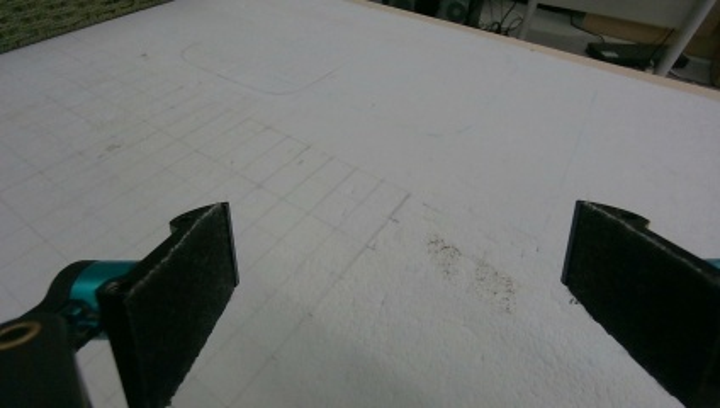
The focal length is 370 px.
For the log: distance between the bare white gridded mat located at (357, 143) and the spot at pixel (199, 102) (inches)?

5.3 in.

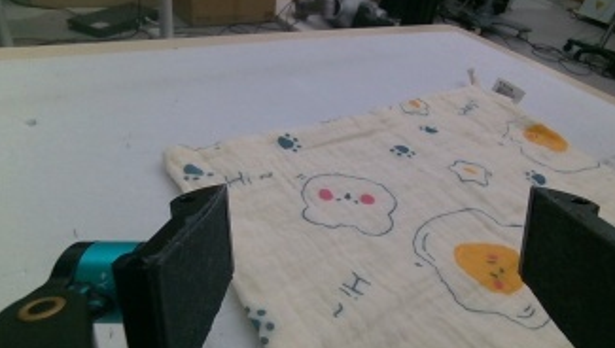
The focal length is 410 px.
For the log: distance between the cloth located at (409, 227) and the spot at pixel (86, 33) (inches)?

84.7 in.

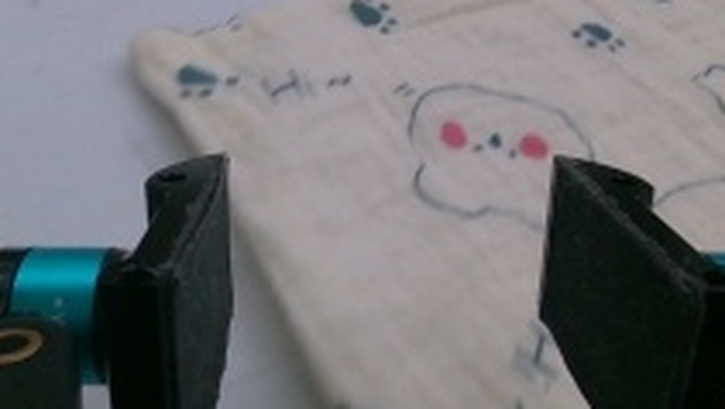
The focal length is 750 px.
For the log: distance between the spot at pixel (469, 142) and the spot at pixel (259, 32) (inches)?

2.7 in.

